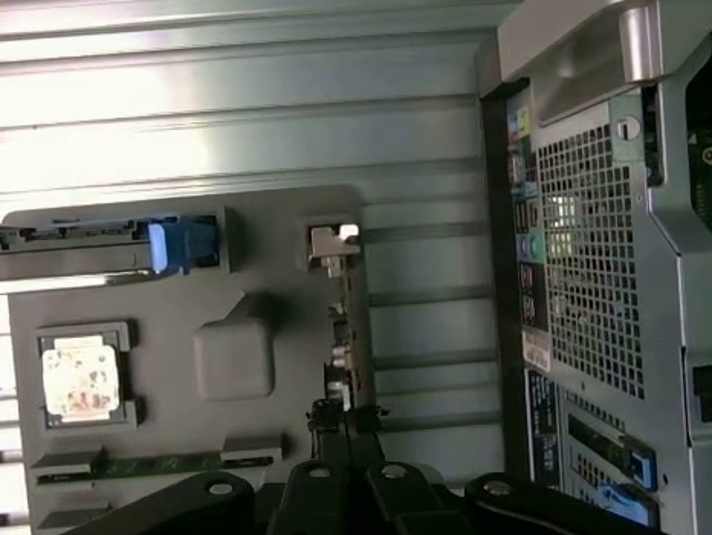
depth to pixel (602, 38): 9.4 in
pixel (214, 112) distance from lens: 14.2 in
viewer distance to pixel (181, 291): 14.1 in
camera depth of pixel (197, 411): 14.3 in
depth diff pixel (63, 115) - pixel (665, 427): 4.7 in
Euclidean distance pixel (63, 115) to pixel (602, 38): 11.7 in
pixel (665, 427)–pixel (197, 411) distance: 9.8 in
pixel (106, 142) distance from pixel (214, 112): 2.7 in
